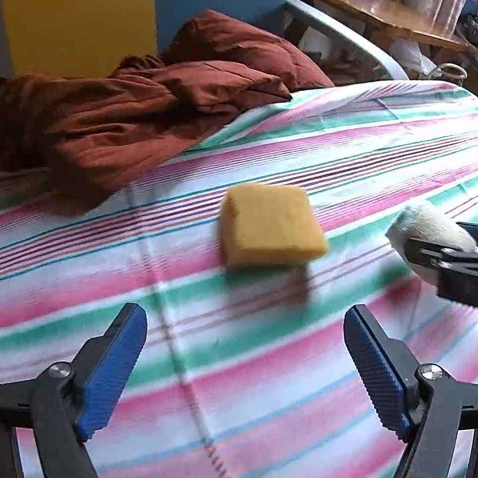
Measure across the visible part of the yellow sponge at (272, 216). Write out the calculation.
Physical size: about 5.9 cm
Edge pixels: (271, 185), (274, 267)
Apparent size = sqrt((274 - 271)^2 + (267 - 185)^2) = 82 px
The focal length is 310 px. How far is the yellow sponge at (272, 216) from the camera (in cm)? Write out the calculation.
Distance = focal length * physical size / apparent size = 310 * 5.9 / 82 = 22.3 cm
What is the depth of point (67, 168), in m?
0.21
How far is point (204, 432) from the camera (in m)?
0.15
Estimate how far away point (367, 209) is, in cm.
27.1
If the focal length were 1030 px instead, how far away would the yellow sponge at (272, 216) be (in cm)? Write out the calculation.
Distance = focal length * physical size / apparent size = 1030 * 5.9 / 82 = 74.1 cm
